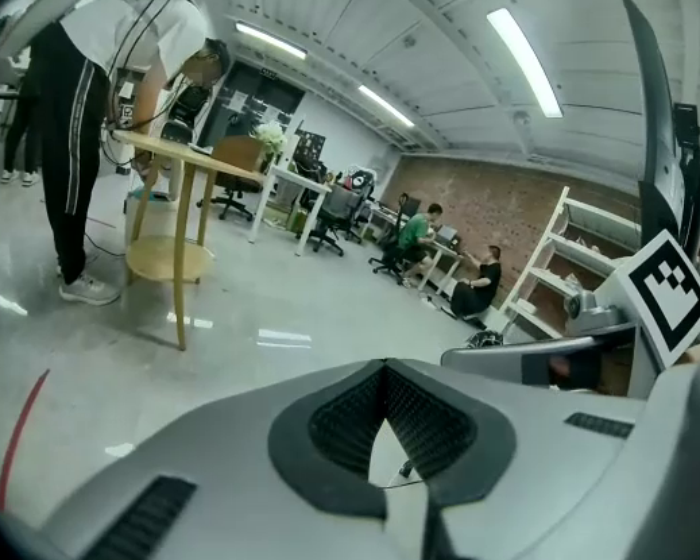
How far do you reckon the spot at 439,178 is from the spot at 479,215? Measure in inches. That's roughly 56.7 in.
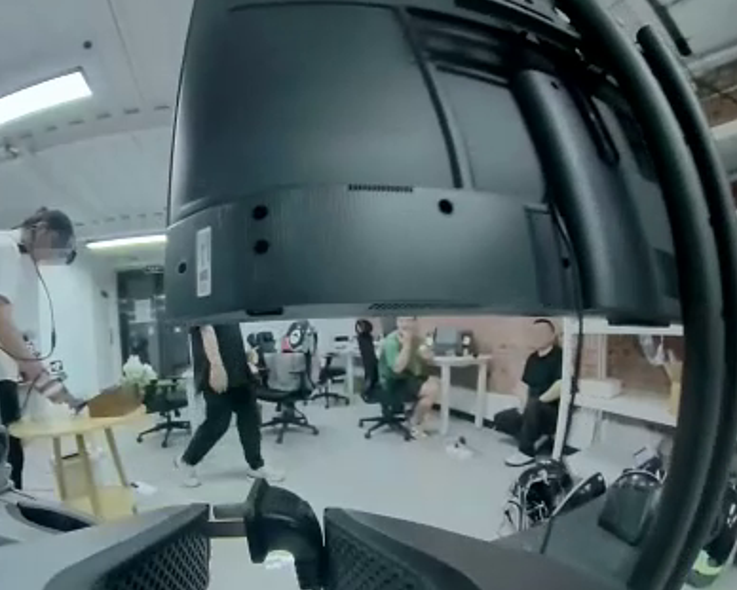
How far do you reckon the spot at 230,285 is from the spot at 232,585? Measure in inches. That's roughly 49.0 in.
